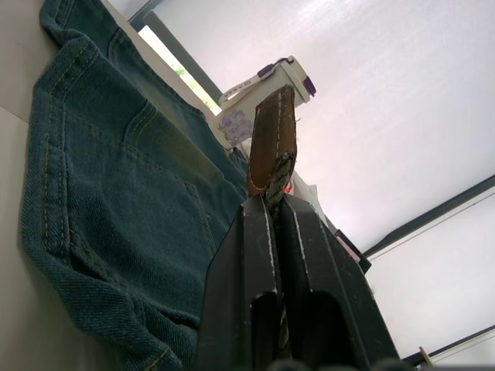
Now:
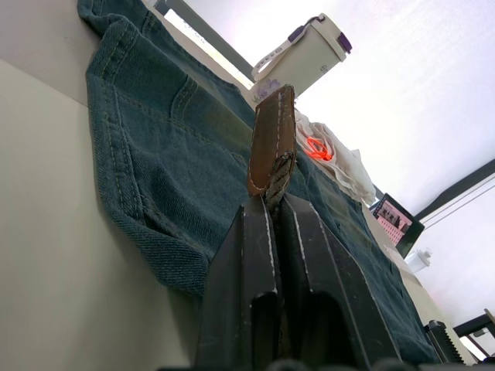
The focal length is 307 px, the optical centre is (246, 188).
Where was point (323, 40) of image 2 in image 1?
[290, 81]
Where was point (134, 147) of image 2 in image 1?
[74, 174]
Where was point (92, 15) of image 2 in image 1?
[53, 26]
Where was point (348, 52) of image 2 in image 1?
[312, 95]
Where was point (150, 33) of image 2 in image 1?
[117, 49]
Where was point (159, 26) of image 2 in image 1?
[128, 44]
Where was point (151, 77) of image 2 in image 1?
[108, 98]
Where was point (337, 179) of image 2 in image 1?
hidden
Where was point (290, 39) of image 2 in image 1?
[259, 75]
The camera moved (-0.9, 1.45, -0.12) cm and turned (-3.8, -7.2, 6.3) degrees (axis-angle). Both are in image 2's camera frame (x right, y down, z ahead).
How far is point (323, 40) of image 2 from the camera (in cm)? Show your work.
Match in image 1: (290, 81)
Lens distortion: small
Without the rotation = (290, 81) rotated by (3.8, 7.2, -6.3) degrees = (318, 48)
Shift in y = 48 - 40 = 8 px, too small to triangulate
Depth: about 47.6 cm
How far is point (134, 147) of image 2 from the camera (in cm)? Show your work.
Match in image 1: (74, 174)
Lens distortion: small
Without the rotation = (74, 174) rotated by (3.8, 7.2, -6.3) degrees = (120, 171)
Shift in y = 171 - 147 = 24 px
Pixels from centre = 171 - 188 = -17 px
Depth = (focal length * move down - pixels from centre * move ahead) / shift = (307 * 1.45 - (-17) * (-0.12)) / 24 = (445.15 - 2.04) / 24 = 443.11 / 24 = 18.5 cm
